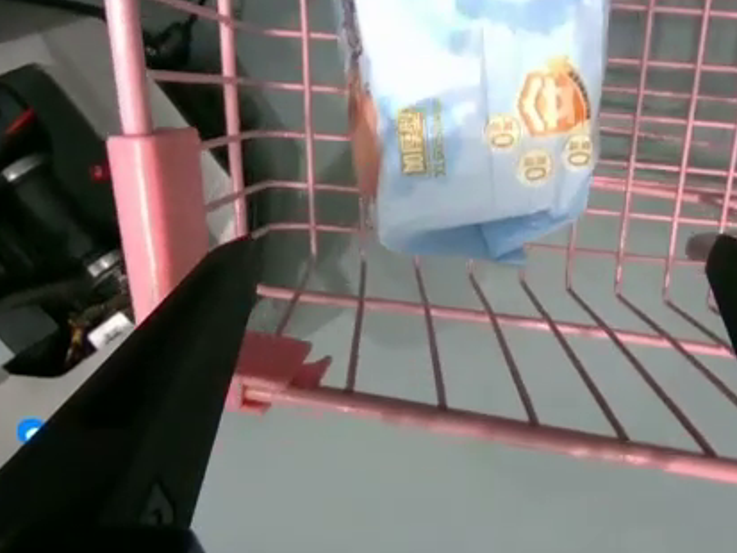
is the surface at (241, 548) more distant from the lens than the surface at (268, 122)
Return a boolean.
true
Could you estimate how far the surface at (54, 109) is from the camera?
71.7 cm
Of the two, the surface at (97, 72) and the surface at (409, 336), which one is farther back?
the surface at (409, 336)
